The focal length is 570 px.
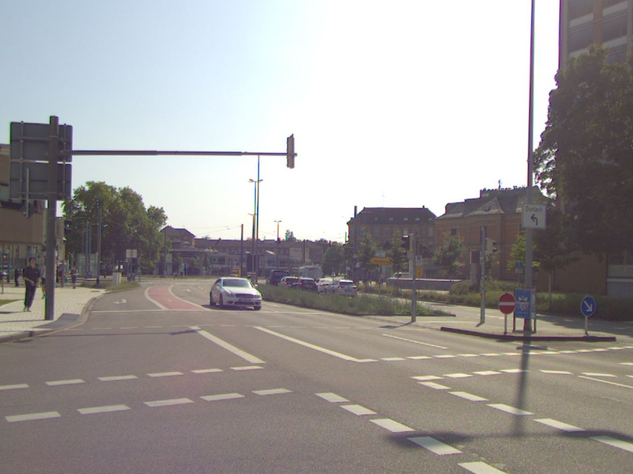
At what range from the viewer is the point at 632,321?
81.7 feet

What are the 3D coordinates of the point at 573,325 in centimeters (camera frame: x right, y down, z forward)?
(802, 271, 1867)

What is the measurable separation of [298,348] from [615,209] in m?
28.2

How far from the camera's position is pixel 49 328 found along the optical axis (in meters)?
13.5

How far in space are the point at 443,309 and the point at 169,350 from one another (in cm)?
1815

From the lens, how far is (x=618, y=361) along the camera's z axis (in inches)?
440

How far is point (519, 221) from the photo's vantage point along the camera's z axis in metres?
18.5

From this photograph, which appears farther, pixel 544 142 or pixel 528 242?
pixel 544 142

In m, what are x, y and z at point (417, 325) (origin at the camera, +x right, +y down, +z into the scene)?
(3.06, 2.62, 17.76)

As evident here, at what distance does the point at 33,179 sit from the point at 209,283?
11547 millimetres

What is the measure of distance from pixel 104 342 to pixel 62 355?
1985 millimetres

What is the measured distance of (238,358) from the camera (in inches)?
365

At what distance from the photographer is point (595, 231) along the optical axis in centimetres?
3935

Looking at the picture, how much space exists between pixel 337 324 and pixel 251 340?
5.53 metres

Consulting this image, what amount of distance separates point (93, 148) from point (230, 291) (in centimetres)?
927

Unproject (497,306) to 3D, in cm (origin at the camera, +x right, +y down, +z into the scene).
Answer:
(511, 194, 1676)

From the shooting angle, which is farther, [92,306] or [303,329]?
[92,306]

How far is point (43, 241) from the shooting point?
56.0 feet

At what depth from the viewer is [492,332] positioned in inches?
660

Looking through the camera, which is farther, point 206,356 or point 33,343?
point 33,343

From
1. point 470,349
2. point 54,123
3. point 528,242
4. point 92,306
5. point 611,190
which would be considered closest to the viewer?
point 470,349

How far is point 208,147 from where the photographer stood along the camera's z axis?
62.8 feet

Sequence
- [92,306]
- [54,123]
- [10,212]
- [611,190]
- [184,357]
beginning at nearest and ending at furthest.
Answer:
1. [184,357]
2. [54,123]
3. [92,306]
4. [10,212]
5. [611,190]
